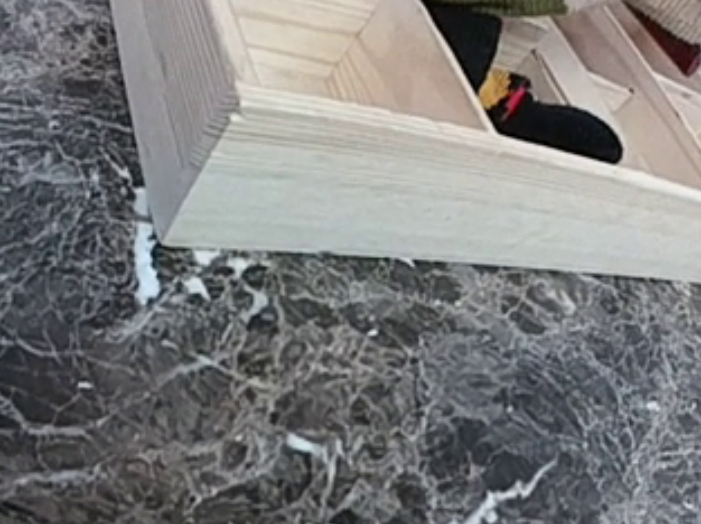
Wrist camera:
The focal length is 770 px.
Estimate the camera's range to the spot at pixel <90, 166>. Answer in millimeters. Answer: 201 mm.
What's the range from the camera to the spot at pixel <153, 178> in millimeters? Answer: 201 mm.
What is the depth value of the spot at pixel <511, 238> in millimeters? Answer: 254 mm.
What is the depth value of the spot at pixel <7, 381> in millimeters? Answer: 153 mm.
